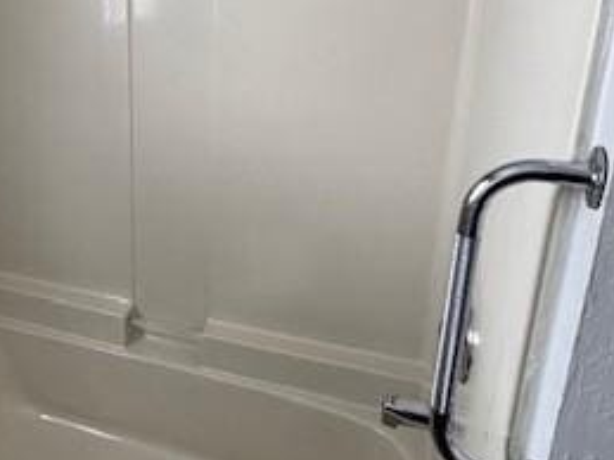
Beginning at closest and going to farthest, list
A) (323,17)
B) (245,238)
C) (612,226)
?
(612,226), (323,17), (245,238)

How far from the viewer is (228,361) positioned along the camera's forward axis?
1839mm

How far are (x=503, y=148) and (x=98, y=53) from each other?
108 cm

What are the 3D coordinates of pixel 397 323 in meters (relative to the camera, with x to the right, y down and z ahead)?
(0.21, 0.23, 1.76)

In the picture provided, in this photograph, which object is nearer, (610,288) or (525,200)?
(610,288)

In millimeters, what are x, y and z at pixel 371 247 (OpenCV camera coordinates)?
(144, 27, 1678)

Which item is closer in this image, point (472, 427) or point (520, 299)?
point (520, 299)

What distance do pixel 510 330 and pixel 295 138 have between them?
858 millimetres

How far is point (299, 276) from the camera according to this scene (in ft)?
5.72

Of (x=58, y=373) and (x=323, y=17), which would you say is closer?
(x=323, y=17)

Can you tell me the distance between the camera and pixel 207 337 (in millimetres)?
1818

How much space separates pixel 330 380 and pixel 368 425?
0.14 meters

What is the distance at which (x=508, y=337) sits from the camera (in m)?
0.85

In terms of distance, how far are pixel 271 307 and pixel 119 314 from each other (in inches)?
18.8

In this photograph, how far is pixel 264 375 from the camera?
72.5 inches

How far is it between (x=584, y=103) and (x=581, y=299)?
0.60 feet

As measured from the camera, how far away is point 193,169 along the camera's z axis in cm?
164

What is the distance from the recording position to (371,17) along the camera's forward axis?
1.42 m

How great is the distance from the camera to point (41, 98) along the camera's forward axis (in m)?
1.59

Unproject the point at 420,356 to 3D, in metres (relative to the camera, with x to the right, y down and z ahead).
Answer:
(0.27, 0.32, 1.81)

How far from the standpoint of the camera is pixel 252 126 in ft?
5.15

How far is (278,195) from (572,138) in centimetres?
105

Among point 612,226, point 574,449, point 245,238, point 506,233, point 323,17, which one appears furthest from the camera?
point 245,238
